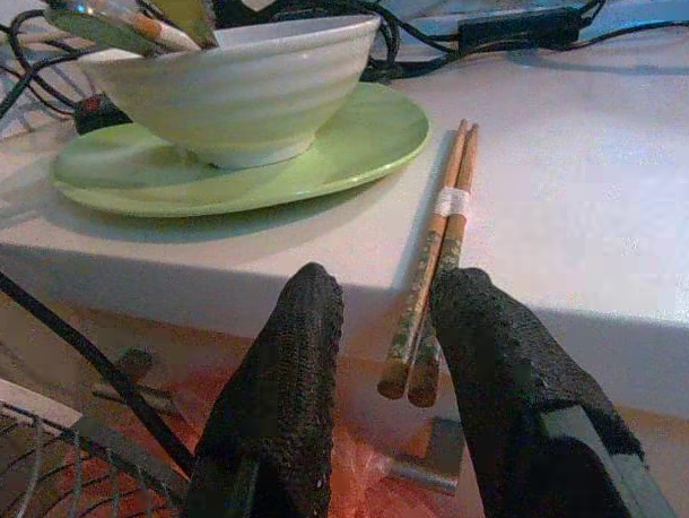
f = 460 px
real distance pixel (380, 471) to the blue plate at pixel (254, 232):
Not in the image
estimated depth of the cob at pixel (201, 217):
No cob visible
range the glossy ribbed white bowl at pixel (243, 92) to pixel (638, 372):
19 cm
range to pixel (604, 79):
38 cm
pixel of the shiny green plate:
(362, 137)
